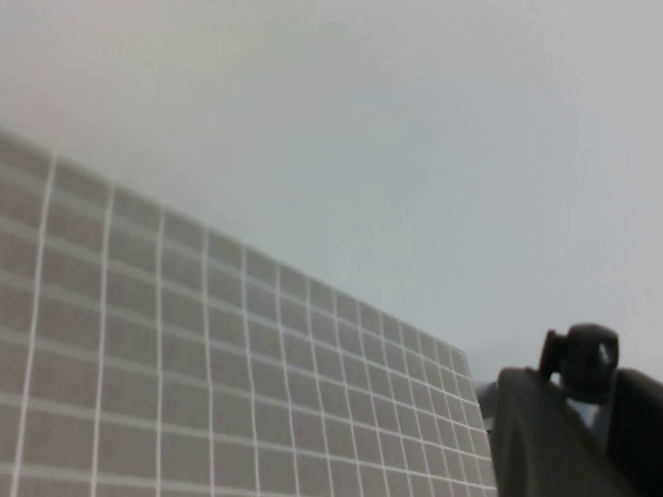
### Let me know the depth of the point at (174, 252). Answer in centimetres. Tell me briefly.
The point at (174, 252) sits 43.9 cm from the camera.

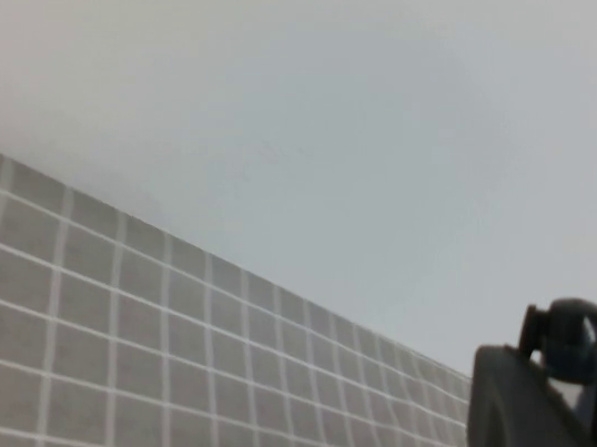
### Let me know the depth of the point at (385, 321). Answer in centimetres. Tell me briefly.
The point at (385, 321) sits 67.3 cm from the camera.

